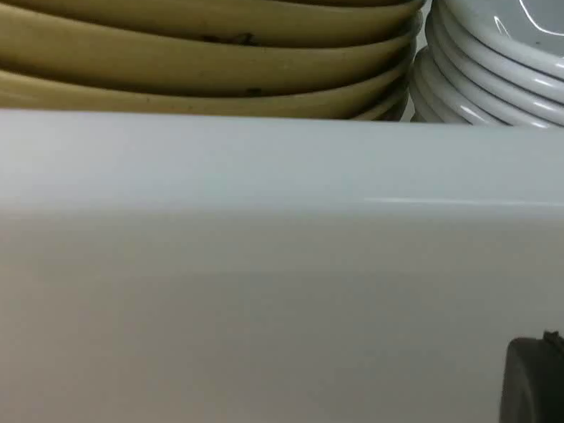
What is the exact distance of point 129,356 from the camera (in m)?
0.156

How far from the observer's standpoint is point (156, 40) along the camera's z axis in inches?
6.92

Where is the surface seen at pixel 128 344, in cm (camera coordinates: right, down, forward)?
(-3.6, 3.1, 15.3)

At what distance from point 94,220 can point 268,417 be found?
0.277ft

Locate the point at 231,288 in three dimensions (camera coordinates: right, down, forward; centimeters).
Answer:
(-1.1, 1.7, 14.0)

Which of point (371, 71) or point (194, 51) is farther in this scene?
point (371, 71)

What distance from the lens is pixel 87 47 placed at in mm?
177

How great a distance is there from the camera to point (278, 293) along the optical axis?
14.2cm

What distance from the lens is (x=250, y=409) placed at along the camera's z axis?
0.177m

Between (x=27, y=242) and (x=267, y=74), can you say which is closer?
(x=27, y=242)

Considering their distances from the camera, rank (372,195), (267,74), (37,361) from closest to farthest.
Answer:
(372,195)
(37,361)
(267,74)

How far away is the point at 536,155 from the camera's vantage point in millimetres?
137

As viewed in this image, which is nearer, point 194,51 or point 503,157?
point 503,157

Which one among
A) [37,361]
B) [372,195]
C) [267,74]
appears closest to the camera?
[372,195]

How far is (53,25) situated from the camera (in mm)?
172

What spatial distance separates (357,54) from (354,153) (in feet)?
0.279

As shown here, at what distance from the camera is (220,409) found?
0.176 metres

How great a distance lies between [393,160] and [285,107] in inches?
3.01

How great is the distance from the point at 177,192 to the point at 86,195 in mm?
17

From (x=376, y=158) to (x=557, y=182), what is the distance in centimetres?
3.7

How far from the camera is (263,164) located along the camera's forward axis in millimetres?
131

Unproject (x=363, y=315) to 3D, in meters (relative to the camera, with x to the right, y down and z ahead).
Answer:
(0.019, 0.024, 0.148)

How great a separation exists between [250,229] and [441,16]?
112mm
